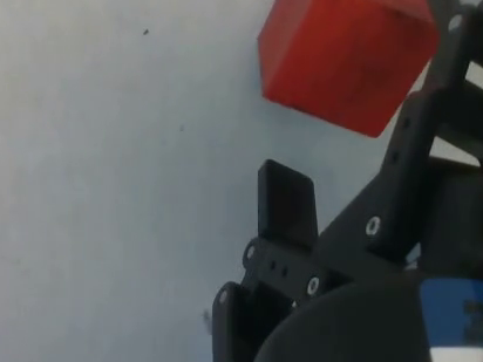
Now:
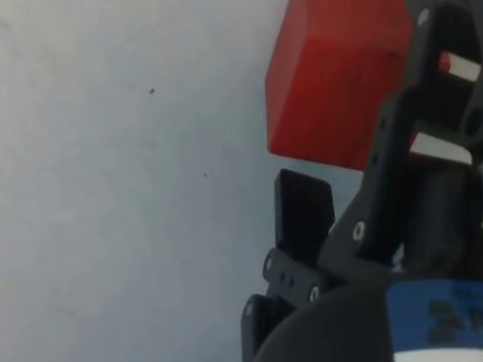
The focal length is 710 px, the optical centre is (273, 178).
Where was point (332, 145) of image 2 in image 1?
[326, 96]
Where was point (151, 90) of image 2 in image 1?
[145, 31]
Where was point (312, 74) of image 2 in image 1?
[321, 18]
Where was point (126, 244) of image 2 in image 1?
[88, 192]
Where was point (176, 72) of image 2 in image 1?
[174, 16]
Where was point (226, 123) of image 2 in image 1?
[213, 77]
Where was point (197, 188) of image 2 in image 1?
[172, 141]
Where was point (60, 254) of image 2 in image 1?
[17, 195]
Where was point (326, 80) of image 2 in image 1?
[333, 27]
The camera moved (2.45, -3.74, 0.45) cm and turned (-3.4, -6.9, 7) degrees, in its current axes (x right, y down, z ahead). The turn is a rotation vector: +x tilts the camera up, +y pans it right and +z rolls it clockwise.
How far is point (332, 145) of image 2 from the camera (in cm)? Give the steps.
Match in image 1: (326, 96)
Lens distortion: small
Without the rotation = (326, 96) rotated by (3.4, 6.9, -7) degrees = (401, 40)
Shift in y = 40 − 145 = -105 px
Pixels from centre = 40 − 178 = -138 px
Depth = (focal length × move down − pixels from centre × move ahead) ÷ shift = (710 × (-3.74) − (-138) × 0.45) ÷ (-105) = (-2655.4 − (-62.1)) ÷ (-105) = -2593.3 ÷ (-105) = 24.7 cm
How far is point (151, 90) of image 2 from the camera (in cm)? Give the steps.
Match in image 1: (145, 31)
Lens distortion: small
Without the rotation = (145, 31) rotated by (3.4, 6.9, -7) degrees = (211, 1)
Shift in y = 1 − 90 = -89 px
Pixels from centre = 1 − 178 = -177 px
Depth = (focal length × move down − pixels from centre × move ahead) ÷ shift = (710 × (-3.74) − (-177) × 0.45) ÷ (-89) = (-2655.4 − (-79.65)) ÷ (-89) = -2575.75 ÷ (-89) = 28.9 cm
